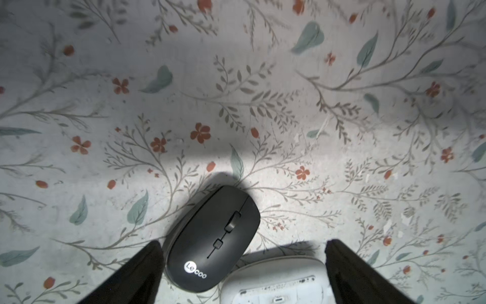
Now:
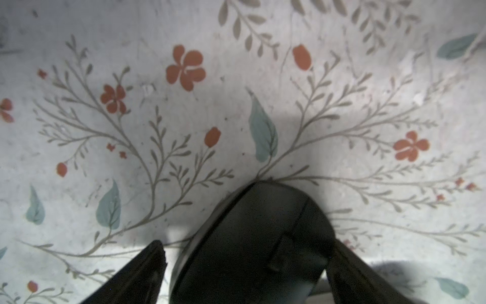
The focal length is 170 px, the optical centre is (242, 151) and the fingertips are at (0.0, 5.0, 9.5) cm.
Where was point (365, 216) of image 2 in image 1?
[287, 208]
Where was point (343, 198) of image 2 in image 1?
[275, 198]
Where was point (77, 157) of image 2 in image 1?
[125, 176]
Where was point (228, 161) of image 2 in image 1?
[218, 179]
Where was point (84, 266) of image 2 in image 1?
[106, 257]
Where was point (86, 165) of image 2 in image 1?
[130, 181]
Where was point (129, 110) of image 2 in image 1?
[166, 151]
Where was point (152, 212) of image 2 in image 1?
[168, 211]
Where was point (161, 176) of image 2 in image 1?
[178, 188]
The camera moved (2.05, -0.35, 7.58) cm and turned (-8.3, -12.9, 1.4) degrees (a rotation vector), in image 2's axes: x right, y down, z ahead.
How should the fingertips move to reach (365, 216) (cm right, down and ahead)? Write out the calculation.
In image 1: (287, 208)
Lens distortion: small
With the camera's turn undone = (287, 208) rotated by (8.3, 12.9, -1.4) degrees = (330, 184)
Disparity in x = 330 - 365 = -35 px
Pixels from centre = 330 - 242 = 88 px
Depth = (focal length * move right - pixels from centre * move ahead) / disparity = (170 * 2.05 - 88 * 7.58) / (-35) = (348.5 - 667.04) / (-35) = -318.54 / (-35) = 9.1 cm
Right of the camera ~ 6.6 cm
Down from the camera ~ 3.3 cm
From the fingertips = (right, down, depth) - fingertips = (6.6, 3.3, 9.1) - (0.0, 5.0, 9.5) = (6.6, -1.7, -0.4) cm
Is that point where the fingertips would close? no
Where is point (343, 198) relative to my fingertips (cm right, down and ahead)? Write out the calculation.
In image 1: (275, 198)
Lens distortion: small
With the camera's turn undone = (275, 198) rotated by (8.3, 12.9, -1.4) degrees = (317, 173)
Disparity in x = 317 - 343 = -26 px
Pixels from centre = 317 - 242 = 75 px
Depth = (focal length * move right - pixels from centre * move ahead) / disparity = (170 * 2.05 - 75 * 7.58) / (-26) = (348.5 - 568.5) / (-26) = -220 / (-26) = 8.5 cm
Right of the camera = (x - centre x) * depth / focal length = (343 - 242) * 8.5 / 170 = 5.0 cm
Down from the camera = (y - centre y) * depth / focal length = (198 - 151) * 8.5 / 170 = 2.4 cm
From the fingertips = (right, down, depth) - fingertips = (5.0, 2.4, 8.5) - (0.0, 5.0, 9.5) = (5.0, -2.6, -1.0) cm
Is that point where the fingertips would close? no
